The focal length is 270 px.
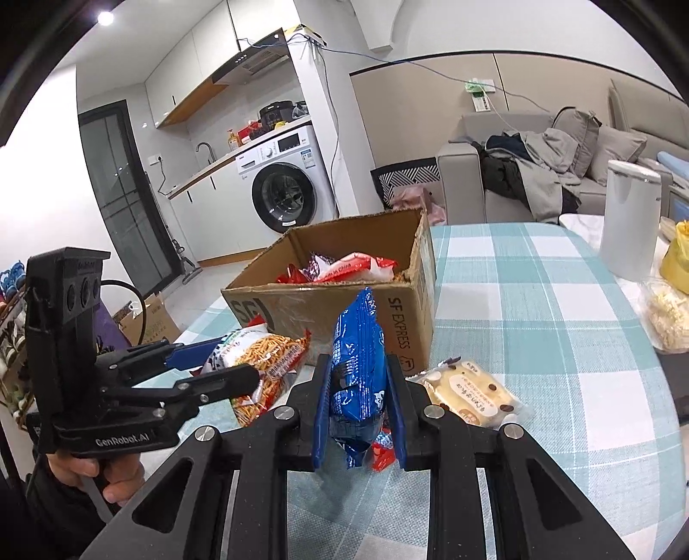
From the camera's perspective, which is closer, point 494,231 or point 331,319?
point 331,319

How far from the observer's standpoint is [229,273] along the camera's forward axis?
2.189m

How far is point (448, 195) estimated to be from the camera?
1168 mm

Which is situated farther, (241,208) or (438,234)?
(241,208)

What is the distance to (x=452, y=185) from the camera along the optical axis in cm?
112.8

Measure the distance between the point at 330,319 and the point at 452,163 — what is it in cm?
115.1

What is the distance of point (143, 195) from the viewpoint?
1947mm

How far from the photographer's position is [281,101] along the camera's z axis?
5.152 feet

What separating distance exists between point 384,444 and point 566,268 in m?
0.363

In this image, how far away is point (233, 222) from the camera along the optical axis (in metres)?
2.076

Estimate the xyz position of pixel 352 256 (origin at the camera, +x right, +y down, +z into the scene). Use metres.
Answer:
(-0.003, -0.034, 0.217)

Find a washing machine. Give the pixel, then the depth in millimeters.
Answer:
[280, 181], 1703 millimeters

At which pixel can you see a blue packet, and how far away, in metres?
(358,362), 0.110 metres

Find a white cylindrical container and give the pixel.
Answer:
(629, 216)

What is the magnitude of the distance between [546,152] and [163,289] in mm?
3438

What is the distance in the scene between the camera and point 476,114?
4.455 feet

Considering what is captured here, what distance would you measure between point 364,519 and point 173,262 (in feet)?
10.113

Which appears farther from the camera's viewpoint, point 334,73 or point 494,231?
point 334,73

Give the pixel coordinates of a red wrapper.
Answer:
(383, 452)

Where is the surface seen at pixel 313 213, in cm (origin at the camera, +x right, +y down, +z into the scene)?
(-29.1, -56.7, 168.1)

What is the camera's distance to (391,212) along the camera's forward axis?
1.068 feet
